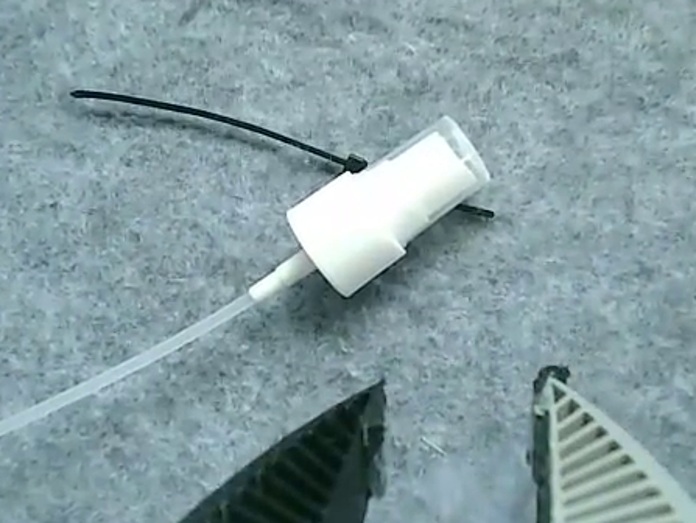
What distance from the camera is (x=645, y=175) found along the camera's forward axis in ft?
0.504

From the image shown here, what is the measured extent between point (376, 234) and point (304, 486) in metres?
0.059

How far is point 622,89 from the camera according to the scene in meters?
0.159

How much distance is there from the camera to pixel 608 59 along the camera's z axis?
161 mm

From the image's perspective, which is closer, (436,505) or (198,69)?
(436,505)

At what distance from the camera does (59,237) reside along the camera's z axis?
184mm

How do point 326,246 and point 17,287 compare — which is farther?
point 17,287

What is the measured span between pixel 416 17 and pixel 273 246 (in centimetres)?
6.5

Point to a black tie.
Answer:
[190,112]

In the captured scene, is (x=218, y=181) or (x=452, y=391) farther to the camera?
(x=218, y=181)

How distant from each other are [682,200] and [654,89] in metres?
0.026

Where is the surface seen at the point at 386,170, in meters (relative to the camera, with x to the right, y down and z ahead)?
(0.008, -0.019, 0.149)

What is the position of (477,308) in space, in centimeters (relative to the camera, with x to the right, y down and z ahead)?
(2.9, 1.1, 15.6)

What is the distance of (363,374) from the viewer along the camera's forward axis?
6.26 inches

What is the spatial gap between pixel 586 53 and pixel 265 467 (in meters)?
0.118

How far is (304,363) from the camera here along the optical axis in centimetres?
16.3

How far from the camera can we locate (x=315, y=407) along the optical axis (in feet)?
0.525

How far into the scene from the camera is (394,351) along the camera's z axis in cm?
15.9
